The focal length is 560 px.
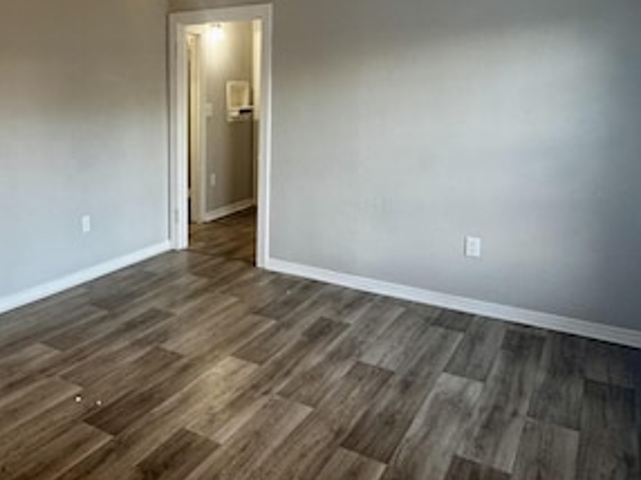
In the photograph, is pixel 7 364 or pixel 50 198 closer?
pixel 7 364

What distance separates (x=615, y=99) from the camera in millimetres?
3558

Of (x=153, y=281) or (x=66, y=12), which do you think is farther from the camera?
(x=153, y=281)

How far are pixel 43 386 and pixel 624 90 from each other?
138 inches

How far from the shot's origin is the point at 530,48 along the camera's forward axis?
363 centimetres

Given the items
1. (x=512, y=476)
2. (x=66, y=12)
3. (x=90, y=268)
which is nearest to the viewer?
(x=512, y=476)

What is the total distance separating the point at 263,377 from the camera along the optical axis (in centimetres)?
303

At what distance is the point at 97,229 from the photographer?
13.7ft

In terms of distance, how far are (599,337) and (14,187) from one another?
370cm

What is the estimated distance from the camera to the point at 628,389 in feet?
10.9

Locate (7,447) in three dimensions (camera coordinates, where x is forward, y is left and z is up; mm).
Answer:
(2228, 1306, -868)

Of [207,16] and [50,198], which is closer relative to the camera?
[50,198]

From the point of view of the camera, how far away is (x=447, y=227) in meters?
4.09

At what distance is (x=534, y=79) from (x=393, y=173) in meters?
1.02

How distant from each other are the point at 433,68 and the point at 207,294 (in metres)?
2.18

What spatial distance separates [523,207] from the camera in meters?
3.89

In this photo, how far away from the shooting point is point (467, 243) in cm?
406

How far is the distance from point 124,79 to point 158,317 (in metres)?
1.93

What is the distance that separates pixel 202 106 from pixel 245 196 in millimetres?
1440

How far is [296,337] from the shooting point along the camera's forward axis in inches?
139

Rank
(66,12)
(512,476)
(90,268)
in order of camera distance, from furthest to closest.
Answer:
(90,268)
(66,12)
(512,476)

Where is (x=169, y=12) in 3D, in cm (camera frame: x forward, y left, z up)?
(448, 130, 197)

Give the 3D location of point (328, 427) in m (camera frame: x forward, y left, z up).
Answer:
(2.68, 0.01, -0.80)
